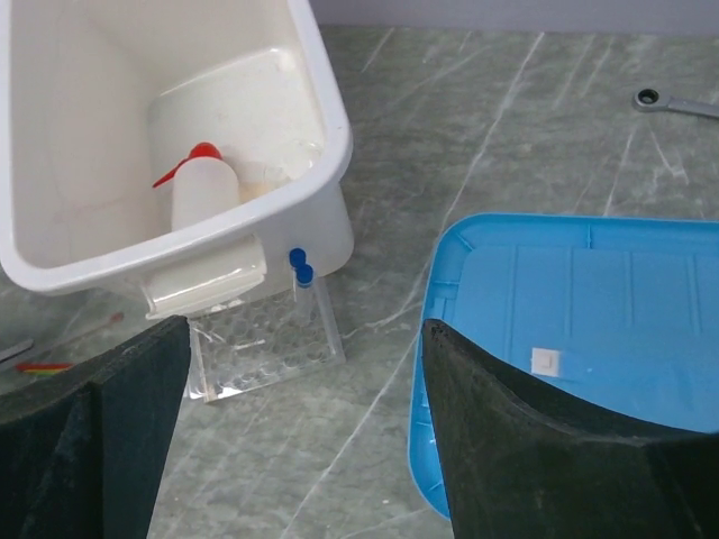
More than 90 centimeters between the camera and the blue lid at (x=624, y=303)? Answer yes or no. no
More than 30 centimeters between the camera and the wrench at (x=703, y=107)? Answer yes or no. yes
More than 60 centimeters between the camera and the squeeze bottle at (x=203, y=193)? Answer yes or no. no
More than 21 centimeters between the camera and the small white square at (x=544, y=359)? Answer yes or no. yes
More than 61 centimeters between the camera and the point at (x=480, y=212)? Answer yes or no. no
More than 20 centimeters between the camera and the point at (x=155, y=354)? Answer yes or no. no
